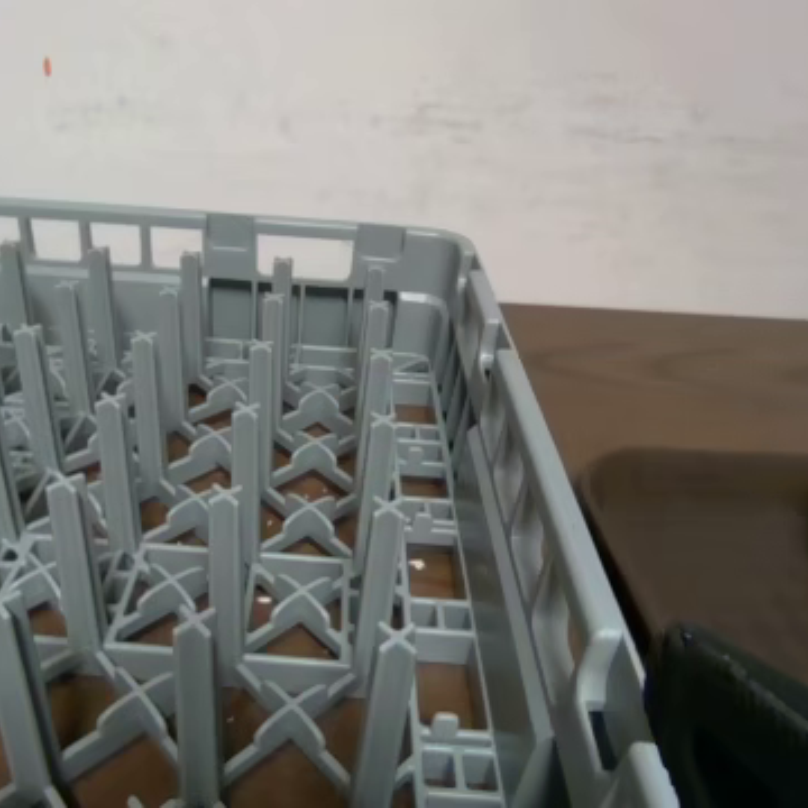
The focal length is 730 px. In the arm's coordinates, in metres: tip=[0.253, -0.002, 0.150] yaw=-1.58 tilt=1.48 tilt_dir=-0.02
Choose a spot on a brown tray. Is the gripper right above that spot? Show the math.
Brown tray: pixel (710, 517)
Spot straight below the gripper: below the image
Gap right in the image ≈ 0.223 m
Gap up in the image ≈ 0.233 m
Image right, in the arm's axes = (cos(yaw), sin(yaw)) = (cos(-1.58), sin(-1.58)) = (-0.009, -1.000)
Image up, in the arm's axes = (-sin(yaw), cos(yaw)) = (1.000, -0.009)
Move = gap right · image right + gap up · image up = 0.223 · (-0.009, -1.000) + 0.233 · (1.000, -0.009) = (0.231, -0.225) m
Target = tip + move = (0.253, -0.002) + (0.231, -0.225) = (0.484, -0.227) m
Distance to move = √(0.231² + (-0.225)²) = 0.322 m
Lined up (within 0.02 m)? 0.322 ≥ 0.02, so no
